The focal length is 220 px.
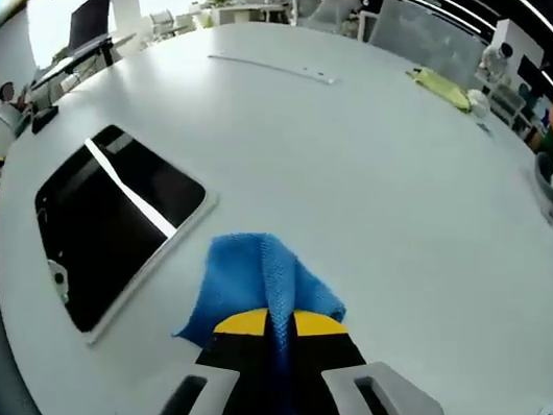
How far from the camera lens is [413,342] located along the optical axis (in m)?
0.110

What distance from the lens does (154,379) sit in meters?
0.090

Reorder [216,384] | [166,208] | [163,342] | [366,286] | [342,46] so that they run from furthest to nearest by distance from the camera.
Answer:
1. [342,46]
2. [166,208]
3. [366,286]
4. [163,342]
5. [216,384]

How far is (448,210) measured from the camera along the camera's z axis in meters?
0.178

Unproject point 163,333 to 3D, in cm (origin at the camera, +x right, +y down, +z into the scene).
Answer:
(-7.1, 7.9, 10.9)

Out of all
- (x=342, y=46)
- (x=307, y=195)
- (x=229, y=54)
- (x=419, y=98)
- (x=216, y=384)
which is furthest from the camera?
(x=342, y=46)

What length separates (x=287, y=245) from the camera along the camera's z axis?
150mm

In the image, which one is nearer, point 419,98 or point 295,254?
point 295,254

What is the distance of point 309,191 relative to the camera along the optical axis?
17.9cm

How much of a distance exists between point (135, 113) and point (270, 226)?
0.270 m

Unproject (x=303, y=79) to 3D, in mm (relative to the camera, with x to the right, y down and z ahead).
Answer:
(45, -210, 317)

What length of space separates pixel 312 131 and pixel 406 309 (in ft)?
0.631

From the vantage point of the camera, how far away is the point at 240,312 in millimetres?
109

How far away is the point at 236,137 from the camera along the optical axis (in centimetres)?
21.6

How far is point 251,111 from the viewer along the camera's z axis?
9.73 inches

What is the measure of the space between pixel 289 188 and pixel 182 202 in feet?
0.285

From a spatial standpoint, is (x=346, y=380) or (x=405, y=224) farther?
(x=405, y=224)

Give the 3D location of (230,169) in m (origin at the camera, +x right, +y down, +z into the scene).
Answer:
(-0.041, -0.034, 0.189)

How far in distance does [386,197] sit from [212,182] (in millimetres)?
153

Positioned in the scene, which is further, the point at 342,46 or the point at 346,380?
the point at 342,46

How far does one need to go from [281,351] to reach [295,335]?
12 mm

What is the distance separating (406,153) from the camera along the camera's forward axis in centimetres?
22.2

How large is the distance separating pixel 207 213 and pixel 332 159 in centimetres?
12.5
